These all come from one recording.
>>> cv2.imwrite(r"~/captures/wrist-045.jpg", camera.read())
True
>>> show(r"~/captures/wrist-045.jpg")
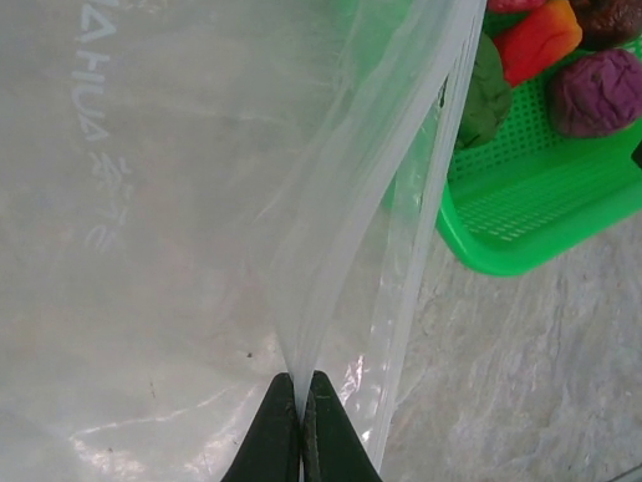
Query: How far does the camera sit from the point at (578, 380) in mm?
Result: 500
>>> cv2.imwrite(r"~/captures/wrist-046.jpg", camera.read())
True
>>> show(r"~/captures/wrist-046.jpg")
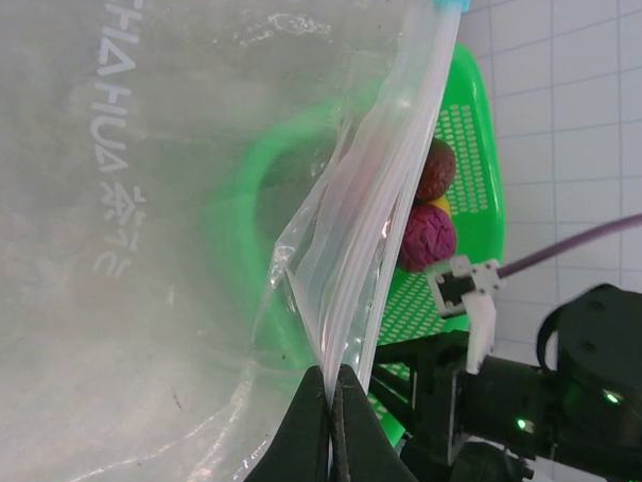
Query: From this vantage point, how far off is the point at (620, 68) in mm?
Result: 576
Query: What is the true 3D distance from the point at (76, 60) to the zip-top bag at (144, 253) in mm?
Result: 123
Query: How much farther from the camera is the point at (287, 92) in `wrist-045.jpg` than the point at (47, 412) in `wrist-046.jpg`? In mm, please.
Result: 79
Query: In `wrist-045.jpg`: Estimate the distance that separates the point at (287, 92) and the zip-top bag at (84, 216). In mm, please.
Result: 147
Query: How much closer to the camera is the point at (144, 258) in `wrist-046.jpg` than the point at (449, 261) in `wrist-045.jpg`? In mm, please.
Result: 120
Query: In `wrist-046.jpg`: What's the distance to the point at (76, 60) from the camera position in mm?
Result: 245
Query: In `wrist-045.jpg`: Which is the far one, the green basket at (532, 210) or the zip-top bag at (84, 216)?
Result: green basket
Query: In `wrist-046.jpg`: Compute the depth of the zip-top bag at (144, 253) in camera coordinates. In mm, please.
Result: 278
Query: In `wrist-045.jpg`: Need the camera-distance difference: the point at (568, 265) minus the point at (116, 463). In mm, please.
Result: 219
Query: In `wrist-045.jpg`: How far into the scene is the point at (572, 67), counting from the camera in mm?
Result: 418
